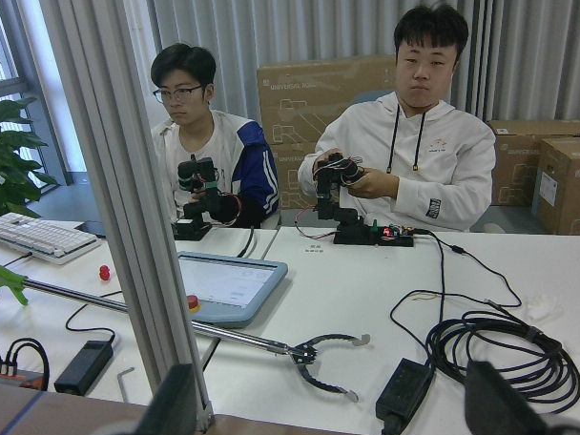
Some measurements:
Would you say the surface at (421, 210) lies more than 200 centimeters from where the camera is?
no
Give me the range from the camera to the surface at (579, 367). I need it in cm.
about 69.1 centimeters
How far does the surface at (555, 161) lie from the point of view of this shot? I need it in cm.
about 239.5 centimeters
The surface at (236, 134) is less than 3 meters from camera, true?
yes
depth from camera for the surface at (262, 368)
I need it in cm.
about 75.2 centimeters
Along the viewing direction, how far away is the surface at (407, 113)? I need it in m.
about 1.361 meters
